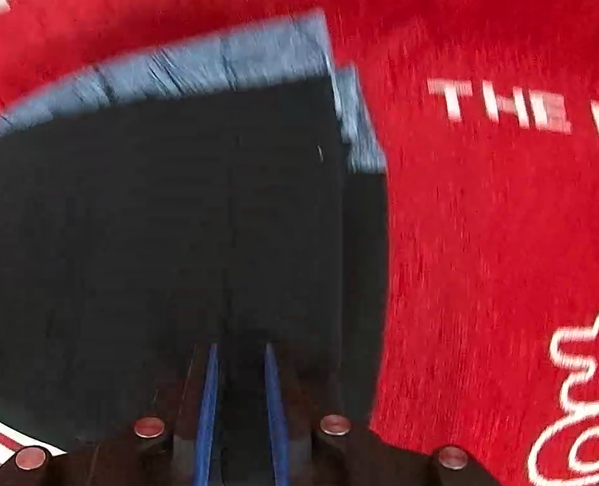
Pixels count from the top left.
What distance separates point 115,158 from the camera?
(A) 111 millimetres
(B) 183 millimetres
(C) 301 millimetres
B

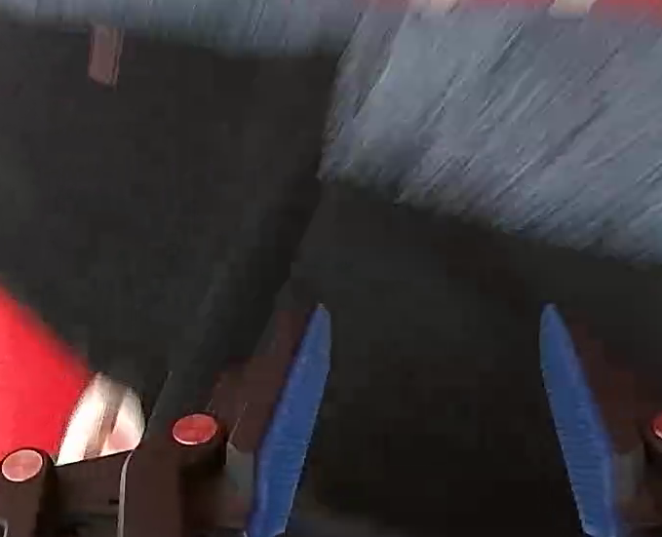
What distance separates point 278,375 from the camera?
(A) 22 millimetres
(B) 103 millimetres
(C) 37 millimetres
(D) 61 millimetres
B

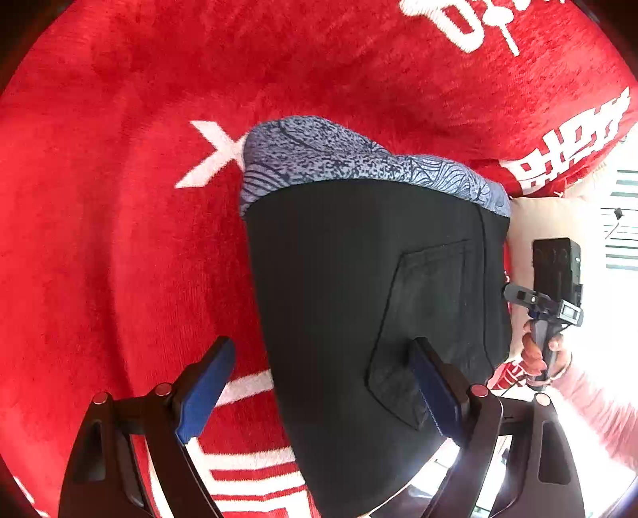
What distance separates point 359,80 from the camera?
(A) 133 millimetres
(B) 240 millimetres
A

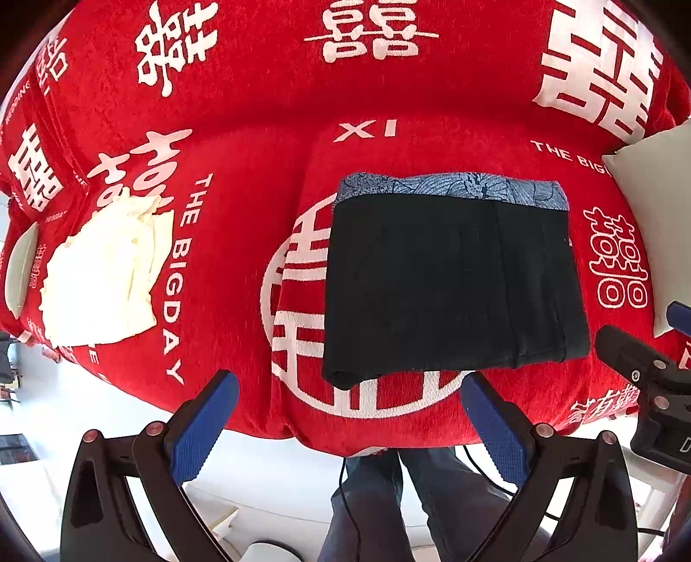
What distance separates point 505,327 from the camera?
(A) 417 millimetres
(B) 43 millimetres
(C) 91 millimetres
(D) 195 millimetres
D

